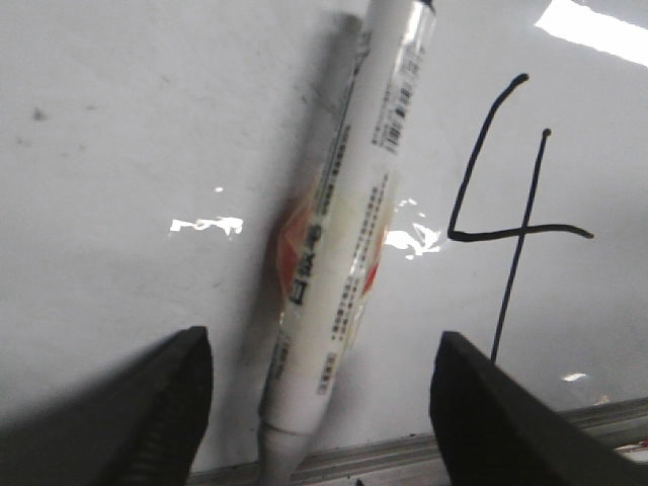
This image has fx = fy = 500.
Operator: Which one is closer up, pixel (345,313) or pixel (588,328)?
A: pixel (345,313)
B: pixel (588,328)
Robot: A
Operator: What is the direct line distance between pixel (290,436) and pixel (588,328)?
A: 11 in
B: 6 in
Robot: B
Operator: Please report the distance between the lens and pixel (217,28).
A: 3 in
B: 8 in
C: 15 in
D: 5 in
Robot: D
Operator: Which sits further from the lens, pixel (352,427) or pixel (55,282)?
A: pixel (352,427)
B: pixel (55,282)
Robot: A
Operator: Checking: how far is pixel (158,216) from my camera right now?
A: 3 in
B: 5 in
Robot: B
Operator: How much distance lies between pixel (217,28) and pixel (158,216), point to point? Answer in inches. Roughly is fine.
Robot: 2 in
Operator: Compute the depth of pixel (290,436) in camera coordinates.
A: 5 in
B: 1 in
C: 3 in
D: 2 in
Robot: A
